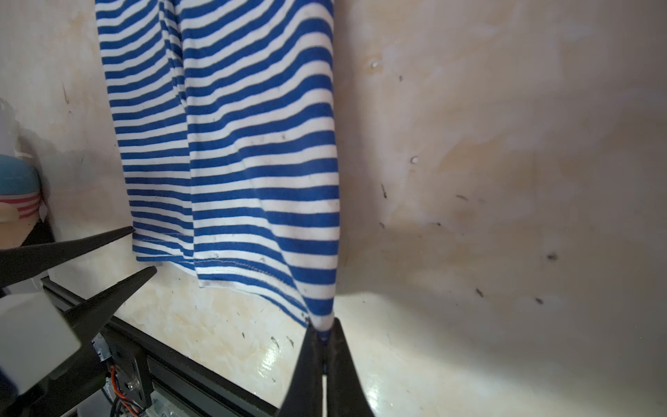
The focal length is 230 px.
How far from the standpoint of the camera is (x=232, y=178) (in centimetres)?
13.0

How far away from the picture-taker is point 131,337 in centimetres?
27.3

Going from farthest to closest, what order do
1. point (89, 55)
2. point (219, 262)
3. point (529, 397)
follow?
1. point (89, 55)
2. point (219, 262)
3. point (529, 397)

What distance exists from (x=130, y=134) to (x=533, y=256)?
0.825 feet

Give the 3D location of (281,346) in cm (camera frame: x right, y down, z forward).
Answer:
(-2.9, 8.8, 15.1)

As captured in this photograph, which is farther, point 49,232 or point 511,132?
point 49,232

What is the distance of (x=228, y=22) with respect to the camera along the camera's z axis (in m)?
0.111

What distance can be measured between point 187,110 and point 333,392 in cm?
14.5

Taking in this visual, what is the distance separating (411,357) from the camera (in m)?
0.108

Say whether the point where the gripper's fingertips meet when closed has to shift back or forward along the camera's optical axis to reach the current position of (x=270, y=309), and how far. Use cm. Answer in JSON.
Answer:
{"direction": "forward", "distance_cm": 5.5}

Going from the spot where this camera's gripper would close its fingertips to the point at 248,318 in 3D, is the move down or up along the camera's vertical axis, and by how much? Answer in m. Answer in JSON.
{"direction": "down", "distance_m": 0.026}

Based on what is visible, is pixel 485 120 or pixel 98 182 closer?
pixel 485 120

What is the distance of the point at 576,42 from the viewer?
0.067 metres

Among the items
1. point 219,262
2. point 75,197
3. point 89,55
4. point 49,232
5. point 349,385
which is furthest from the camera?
point 49,232

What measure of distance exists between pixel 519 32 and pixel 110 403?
566 mm

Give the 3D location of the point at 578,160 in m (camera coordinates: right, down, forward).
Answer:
(0.077, -0.011, 0.071)

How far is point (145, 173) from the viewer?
0.180 metres

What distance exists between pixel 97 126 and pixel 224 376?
247 mm

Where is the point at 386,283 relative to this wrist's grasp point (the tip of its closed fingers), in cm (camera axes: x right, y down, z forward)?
(2.9, -1.4, 1.3)

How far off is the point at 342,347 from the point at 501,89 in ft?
0.310

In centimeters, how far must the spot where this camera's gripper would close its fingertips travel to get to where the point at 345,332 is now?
3.5

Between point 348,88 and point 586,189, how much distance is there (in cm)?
8.6

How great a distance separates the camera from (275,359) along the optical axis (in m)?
0.156

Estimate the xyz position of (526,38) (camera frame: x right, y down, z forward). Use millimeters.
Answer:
(62, -46, 71)

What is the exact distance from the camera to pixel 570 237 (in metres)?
0.074

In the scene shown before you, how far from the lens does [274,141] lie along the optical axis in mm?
106

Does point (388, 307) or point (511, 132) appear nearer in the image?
point (511, 132)
